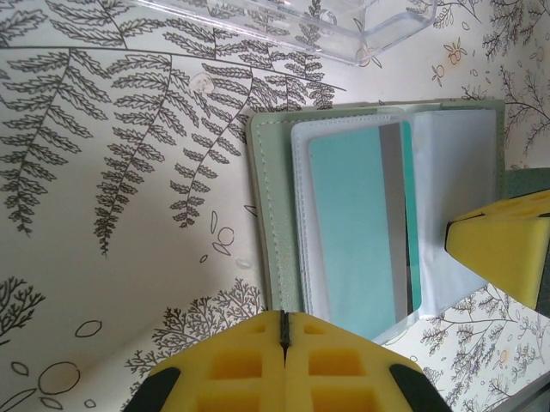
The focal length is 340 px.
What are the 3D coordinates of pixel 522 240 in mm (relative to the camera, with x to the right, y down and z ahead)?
(90, 13, 122)

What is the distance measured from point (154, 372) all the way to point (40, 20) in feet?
0.269

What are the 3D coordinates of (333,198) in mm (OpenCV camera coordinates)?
(20, -3, 121)

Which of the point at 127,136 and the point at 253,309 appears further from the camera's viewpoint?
the point at 253,309

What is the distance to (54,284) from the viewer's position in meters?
0.084

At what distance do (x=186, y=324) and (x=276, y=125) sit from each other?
0.230ft

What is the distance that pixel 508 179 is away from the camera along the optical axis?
20.0cm

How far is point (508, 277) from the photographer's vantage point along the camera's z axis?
0.128 m

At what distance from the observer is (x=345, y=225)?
4.95 inches

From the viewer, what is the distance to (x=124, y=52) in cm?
8.6

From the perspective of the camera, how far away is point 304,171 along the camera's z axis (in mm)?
115

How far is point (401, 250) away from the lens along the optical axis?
0.143m

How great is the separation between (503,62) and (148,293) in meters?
0.217

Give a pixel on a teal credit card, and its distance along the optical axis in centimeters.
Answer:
[352, 232], 12.8 centimeters

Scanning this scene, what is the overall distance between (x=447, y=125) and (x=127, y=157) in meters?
0.140

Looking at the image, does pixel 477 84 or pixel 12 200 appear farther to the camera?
pixel 477 84

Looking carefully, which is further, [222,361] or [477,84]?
[477,84]

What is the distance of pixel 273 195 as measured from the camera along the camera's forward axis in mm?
113
